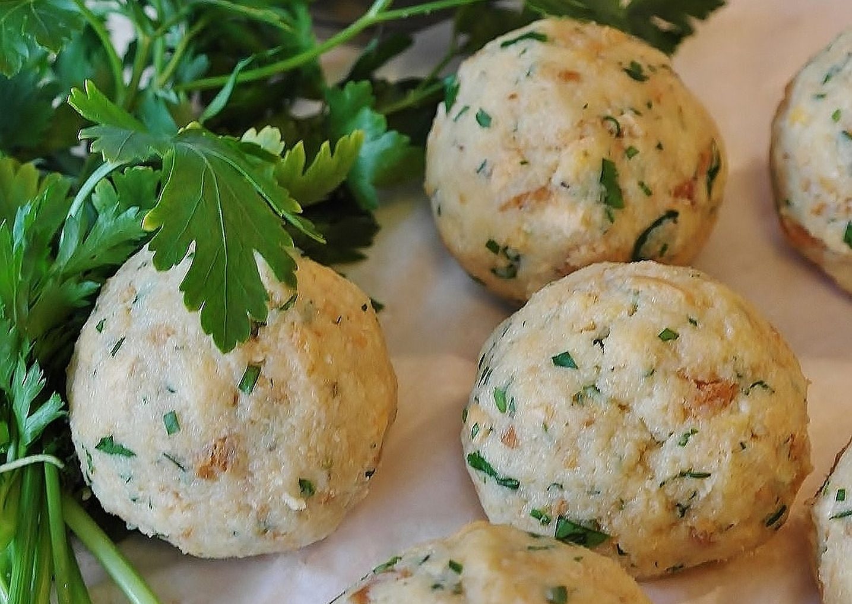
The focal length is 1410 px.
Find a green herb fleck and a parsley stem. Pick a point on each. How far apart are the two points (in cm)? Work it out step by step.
Green herb fleck: at (577, 533), depth ≈ 24.2 cm
Parsley stem: at (58, 535), depth ≈ 24.5 cm
Difference across the image ≈ 9.0 cm
Depth difference = 24.5 - 24.2 = 0.3 cm
Total distance = √(difference across the image² + depth difference²) = √(9.0² + 0.3²) = 9.0 cm
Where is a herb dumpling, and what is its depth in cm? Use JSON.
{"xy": [638, 417], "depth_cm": 23.8}
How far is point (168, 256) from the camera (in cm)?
22.8
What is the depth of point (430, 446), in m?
0.278
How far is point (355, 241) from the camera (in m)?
0.299
